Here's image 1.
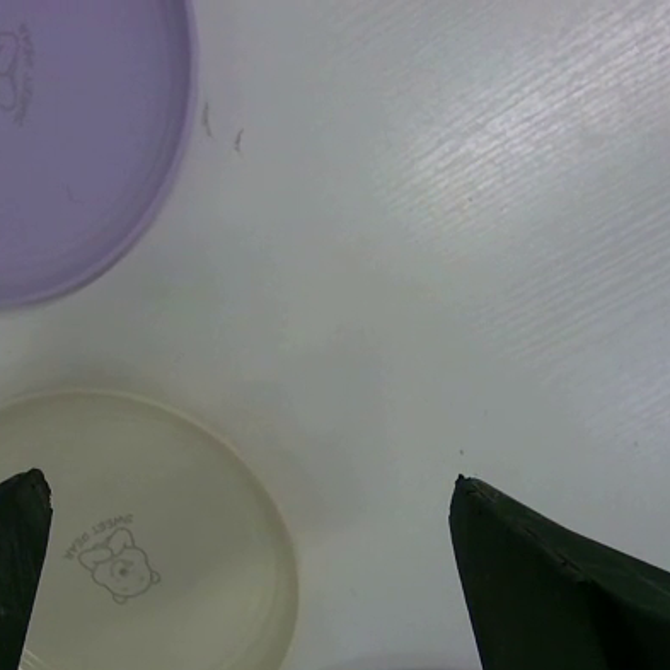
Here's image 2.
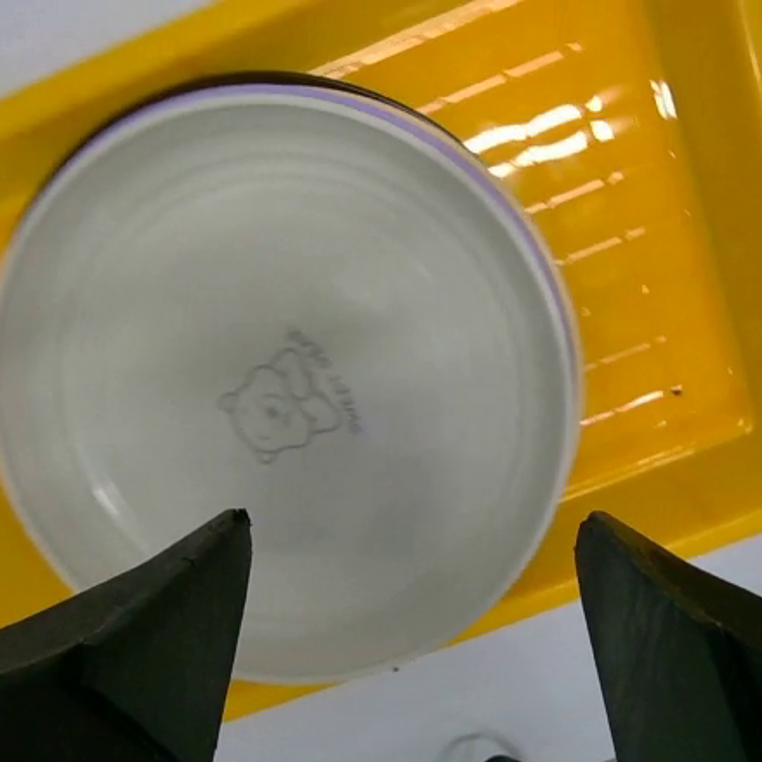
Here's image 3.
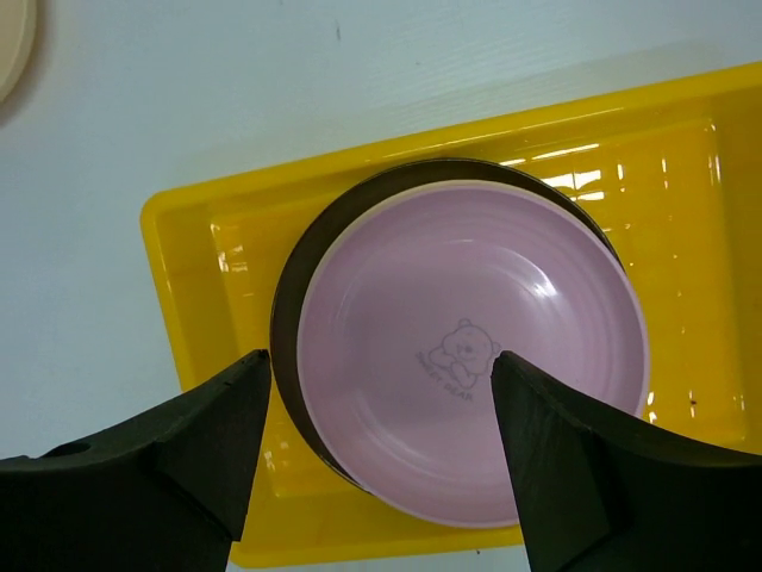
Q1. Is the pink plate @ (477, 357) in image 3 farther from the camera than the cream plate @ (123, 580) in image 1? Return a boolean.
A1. False

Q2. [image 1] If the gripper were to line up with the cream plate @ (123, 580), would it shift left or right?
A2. Left.

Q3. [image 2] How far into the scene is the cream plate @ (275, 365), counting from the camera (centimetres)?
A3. Approx. 23.3 cm.

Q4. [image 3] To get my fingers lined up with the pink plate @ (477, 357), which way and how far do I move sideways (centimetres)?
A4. Right: 5.7 cm.

